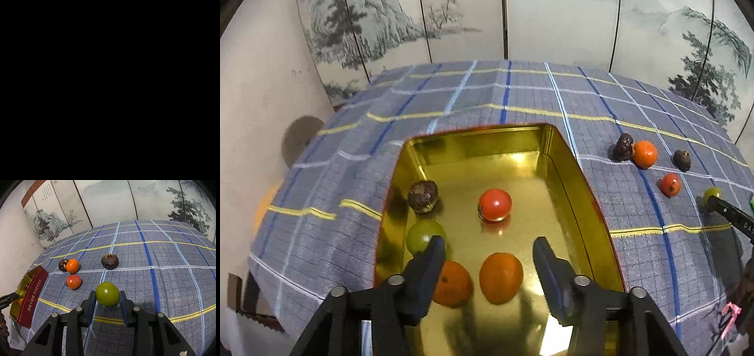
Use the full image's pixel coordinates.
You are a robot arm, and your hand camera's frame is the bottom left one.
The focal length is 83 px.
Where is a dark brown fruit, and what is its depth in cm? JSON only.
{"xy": [110, 262], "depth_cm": 17.9}
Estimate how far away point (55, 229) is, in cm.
109.7
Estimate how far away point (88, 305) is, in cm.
8.5
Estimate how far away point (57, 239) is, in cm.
125.5
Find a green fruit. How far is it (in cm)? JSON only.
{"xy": [107, 294], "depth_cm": 10.8}
